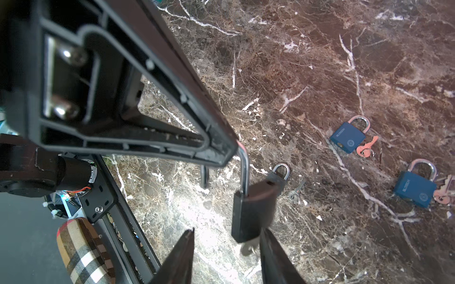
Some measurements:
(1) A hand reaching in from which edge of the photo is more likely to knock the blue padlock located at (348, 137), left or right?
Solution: right
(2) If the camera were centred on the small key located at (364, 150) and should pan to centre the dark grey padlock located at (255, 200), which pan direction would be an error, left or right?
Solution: right
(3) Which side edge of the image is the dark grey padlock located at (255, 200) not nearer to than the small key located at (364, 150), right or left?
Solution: right
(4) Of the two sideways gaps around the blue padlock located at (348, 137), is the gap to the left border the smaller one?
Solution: no
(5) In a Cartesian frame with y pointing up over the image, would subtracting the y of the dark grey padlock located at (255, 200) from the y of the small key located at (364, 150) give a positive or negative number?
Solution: positive
